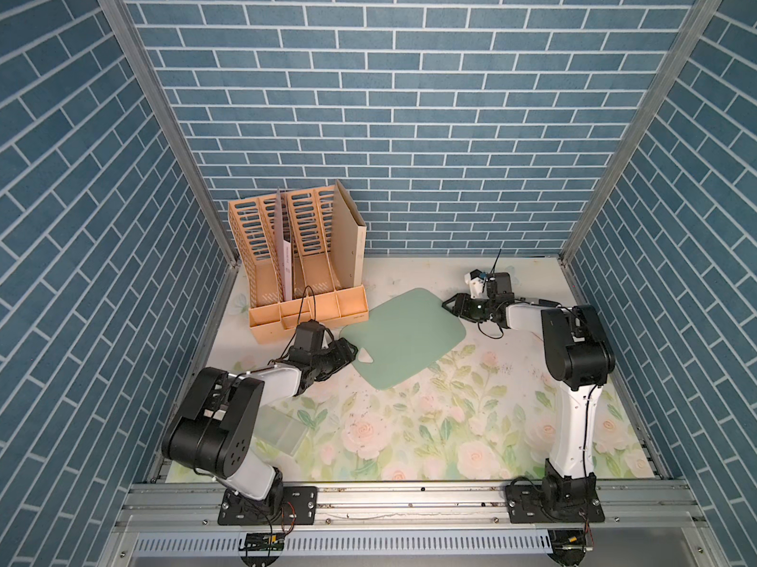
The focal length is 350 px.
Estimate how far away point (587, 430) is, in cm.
62.2
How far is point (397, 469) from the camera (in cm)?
80.3
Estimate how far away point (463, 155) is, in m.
0.980
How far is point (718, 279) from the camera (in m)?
0.701
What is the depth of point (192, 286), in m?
1.032
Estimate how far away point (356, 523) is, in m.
0.740
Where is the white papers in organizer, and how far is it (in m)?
(284, 253), 0.872 m
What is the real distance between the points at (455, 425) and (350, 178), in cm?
73.6
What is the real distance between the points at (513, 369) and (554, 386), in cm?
34.1
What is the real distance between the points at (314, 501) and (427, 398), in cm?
34.7
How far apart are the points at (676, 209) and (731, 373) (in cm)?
36.7
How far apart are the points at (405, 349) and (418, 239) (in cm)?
41.6
